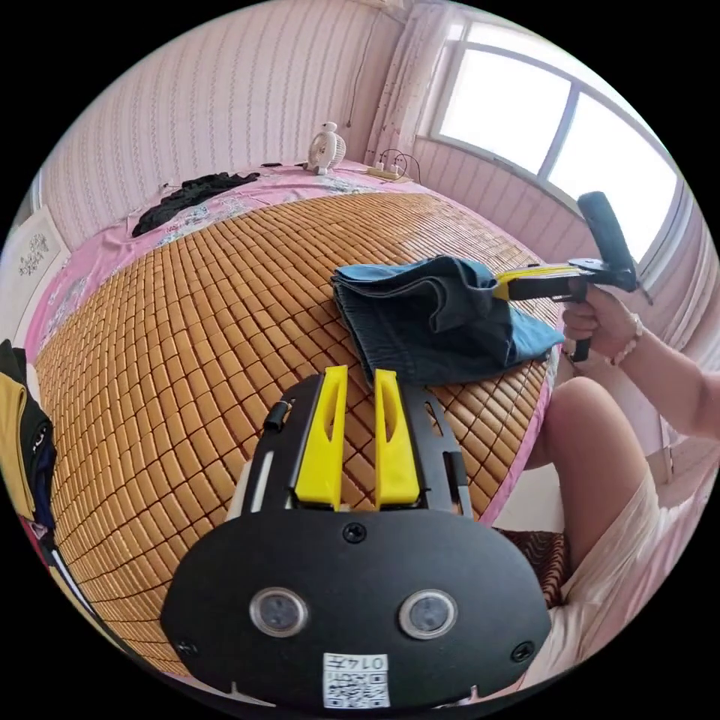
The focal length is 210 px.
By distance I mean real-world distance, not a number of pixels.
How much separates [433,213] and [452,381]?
806 millimetres

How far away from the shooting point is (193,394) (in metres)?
0.213

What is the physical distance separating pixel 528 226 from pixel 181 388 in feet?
6.583

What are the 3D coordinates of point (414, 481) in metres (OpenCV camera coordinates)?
(0.017, 0.039, 0.065)

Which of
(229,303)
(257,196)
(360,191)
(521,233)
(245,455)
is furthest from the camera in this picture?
(521,233)

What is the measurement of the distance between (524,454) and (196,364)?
50.3 centimetres

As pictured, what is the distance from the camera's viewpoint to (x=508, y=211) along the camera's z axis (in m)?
1.113

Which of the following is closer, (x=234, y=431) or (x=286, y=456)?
(x=286, y=456)

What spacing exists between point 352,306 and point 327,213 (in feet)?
1.478

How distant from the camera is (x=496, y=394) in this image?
29.8cm

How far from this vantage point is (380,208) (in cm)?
62.9

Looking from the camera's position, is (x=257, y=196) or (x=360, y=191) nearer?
(x=257, y=196)

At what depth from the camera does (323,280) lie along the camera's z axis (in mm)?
364

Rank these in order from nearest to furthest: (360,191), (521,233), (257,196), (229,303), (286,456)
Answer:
(286,456), (229,303), (257,196), (360,191), (521,233)

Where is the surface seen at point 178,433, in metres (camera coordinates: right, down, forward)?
(-0.215, 0.076, 0.184)

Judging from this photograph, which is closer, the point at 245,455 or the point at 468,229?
the point at 245,455

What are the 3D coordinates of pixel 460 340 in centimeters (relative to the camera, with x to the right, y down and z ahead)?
(14.9, -4.3, 30.2)

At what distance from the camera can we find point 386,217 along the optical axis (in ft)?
1.921

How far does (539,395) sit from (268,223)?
752 mm

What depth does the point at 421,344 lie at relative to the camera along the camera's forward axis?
29.4 centimetres

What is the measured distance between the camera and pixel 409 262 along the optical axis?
0.445 metres

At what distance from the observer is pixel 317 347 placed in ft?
0.927

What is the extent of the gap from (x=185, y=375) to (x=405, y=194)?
3.720 feet
